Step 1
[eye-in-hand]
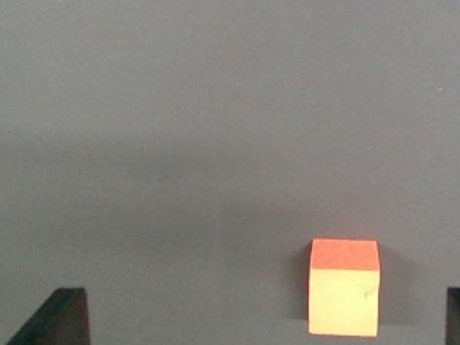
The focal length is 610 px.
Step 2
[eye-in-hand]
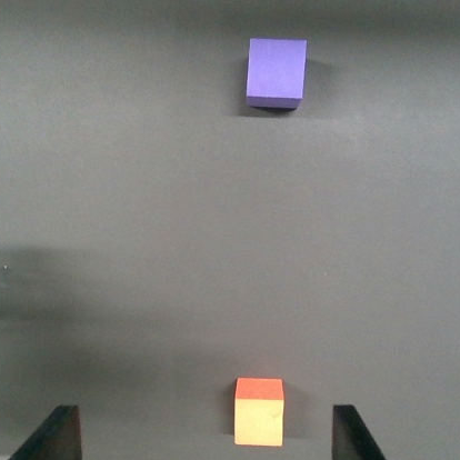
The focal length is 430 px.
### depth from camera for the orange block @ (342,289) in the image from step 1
Around 523 millimetres.

